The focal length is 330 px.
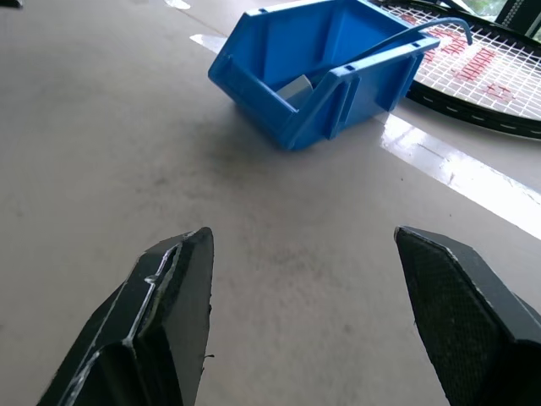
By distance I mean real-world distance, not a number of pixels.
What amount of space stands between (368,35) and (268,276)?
10.76 inches

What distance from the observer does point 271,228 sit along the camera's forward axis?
226 millimetres

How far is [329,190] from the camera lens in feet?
0.849

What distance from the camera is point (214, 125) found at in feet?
0.986

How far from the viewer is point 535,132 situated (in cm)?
34.8

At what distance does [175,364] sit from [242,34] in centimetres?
29.5

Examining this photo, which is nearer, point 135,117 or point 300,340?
point 300,340

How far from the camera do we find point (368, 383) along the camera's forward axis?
161 millimetres

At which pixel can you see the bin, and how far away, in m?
(279, 126), 0.273 m

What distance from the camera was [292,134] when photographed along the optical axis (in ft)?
0.871

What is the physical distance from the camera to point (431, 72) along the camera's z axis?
1.335 ft

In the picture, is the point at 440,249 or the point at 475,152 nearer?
the point at 440,249

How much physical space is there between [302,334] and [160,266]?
127 millimetres

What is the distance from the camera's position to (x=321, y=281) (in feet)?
0.658

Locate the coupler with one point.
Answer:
(296, 86)

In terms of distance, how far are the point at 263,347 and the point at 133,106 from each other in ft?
0.807

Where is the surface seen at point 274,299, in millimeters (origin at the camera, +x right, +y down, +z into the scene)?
(5, 55, 190)

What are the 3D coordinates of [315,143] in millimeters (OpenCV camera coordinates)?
(44, -54, 296)

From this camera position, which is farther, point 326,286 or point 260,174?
point 260,174
